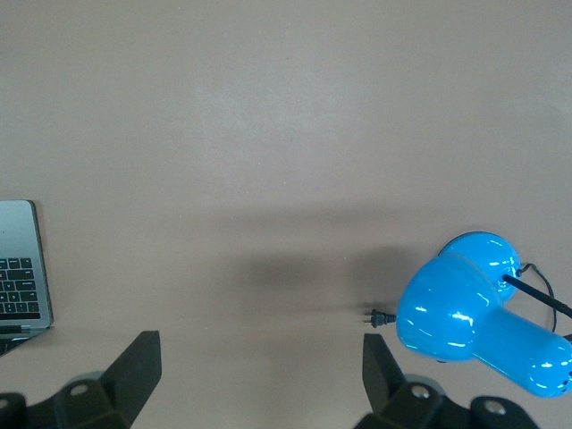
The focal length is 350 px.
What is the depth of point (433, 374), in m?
0.595
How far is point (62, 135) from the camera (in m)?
0.520
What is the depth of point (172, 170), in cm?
53.1
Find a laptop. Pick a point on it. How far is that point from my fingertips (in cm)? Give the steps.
Where the fingertips would meet: pixel (265, 341), depth ~ 16.4 cm
Laptop: pixel (24, 297), depth ~ 55.3 cm
Ahead = object depth - fingertip depth = 55.3 - 16.4 = 38.9 cm
Right of the fingertips ~ -41.5 cm
Down from the fingertips ~ 7.2 cm
Distance = sqrt(ahead**2 + right**2 + down**2) = sqrt(38.9**2 + (-41.5)**2 + 7.2**2) = 57.3 cm
